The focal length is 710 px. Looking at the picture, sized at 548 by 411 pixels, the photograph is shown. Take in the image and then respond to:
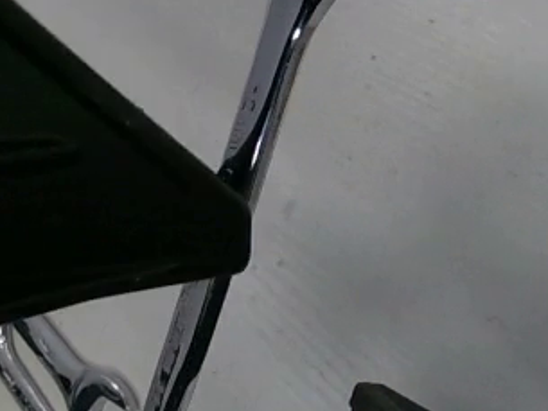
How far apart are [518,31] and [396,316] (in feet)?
0.299

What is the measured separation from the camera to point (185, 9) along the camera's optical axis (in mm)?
291

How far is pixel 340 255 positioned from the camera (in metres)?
0.240

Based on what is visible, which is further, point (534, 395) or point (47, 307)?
point (534, 395)

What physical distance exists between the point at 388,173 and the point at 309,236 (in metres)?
0.033

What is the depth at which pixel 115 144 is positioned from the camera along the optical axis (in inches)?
4.20

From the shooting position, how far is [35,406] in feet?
0.984

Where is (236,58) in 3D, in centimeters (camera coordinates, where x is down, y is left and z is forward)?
(-5.5, 1.5, 27.5)

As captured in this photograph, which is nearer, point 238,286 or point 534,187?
point 534,187

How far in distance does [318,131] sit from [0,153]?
6.48 inches

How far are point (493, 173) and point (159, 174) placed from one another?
0.451ft

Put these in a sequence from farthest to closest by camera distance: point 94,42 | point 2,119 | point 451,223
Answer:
1. point 94,42
2. point 451,223
3. point 2,119

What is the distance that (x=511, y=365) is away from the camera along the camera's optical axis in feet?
0.685

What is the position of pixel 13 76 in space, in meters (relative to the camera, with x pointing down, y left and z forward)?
(-0.018, 0.036, 0.097)

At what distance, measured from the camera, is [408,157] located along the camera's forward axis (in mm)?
235

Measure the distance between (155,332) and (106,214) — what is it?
0.174 m

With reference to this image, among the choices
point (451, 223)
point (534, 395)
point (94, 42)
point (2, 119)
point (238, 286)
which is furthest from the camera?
point (94, 42)

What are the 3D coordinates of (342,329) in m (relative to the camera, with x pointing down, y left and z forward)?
(0.041, -0.022, 0.235)

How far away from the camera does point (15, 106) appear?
98 mm

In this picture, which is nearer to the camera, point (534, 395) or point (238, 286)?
point (534, 395)

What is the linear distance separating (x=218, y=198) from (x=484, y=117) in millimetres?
132

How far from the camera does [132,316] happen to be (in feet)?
0.918

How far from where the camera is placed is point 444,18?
0.779 feet
